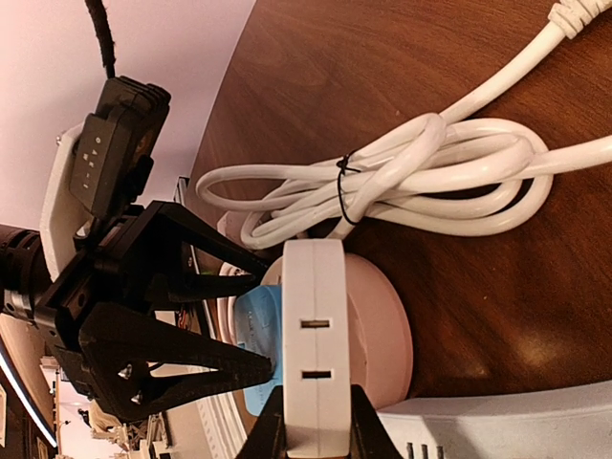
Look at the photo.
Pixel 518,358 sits 91 mm from the camera.
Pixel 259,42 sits 312 mm from the camera.
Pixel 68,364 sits 109 mm from the camera.
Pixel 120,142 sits 98 mm from the camera.
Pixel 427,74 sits 135 mm from the camera.
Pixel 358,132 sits 173 mm from the camera.
